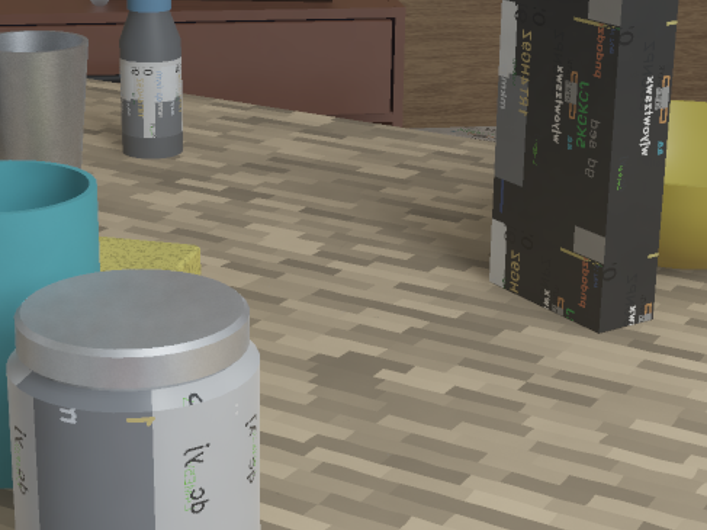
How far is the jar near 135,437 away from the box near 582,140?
34.0 cm

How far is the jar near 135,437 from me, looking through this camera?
52.0 cm

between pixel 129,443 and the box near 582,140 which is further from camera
the box near 582,140

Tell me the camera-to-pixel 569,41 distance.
77.5 cm

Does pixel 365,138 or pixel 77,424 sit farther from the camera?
pixel 365,138

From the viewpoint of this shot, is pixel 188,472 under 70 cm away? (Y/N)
Y

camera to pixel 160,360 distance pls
51.7 cm

